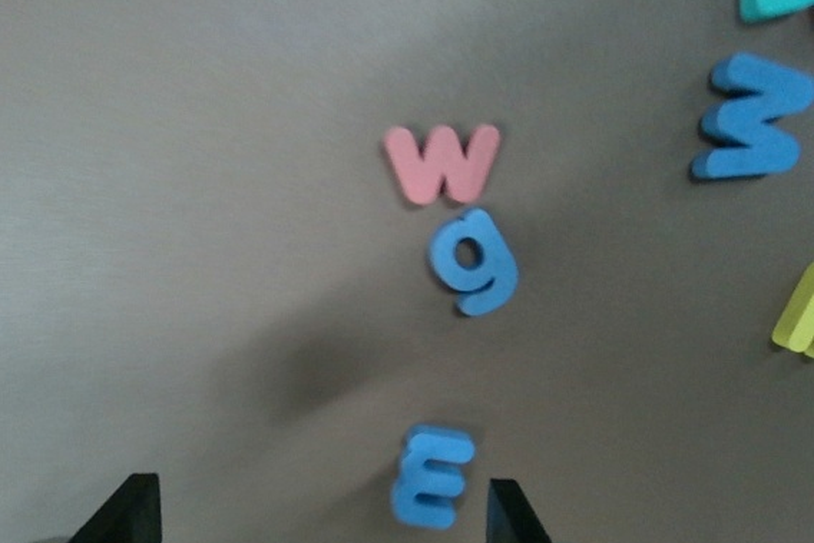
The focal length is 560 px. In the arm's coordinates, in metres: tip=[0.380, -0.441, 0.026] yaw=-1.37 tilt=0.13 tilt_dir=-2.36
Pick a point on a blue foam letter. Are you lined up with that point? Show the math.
Blue foam letter: pixel (783, 89)
Going straight down, the gripper lands at: (323, 448)
Gap right in the image ≈ 0.148 m
Gap up in the image ≈ 0.121 m
Image right, in the arm's axes = (cos(yaw), sin(yaw)) = (cos(-1.37), sin(-1.37)) = (0.199, -0.980)
Image up, in the arm's axes = (-sin(yaw), cos(yaw)) = (0.980, 0.199)
Move = gap right * image right + gap up * image up = 0.148 * (0.199, -0.980) + 0.121 * (0.980, 0.199) = (0.148, -0.121) m
New position = tip + move = (0.380, -0.441) + (0.148, -0.121) = (0.528, -0.562) m
Distance to move = sqrt(0.148^2 + (-0.121)^2) = 0.191 m
Lined up (within 0.02 m)? 0.191 >= 0.02, so no
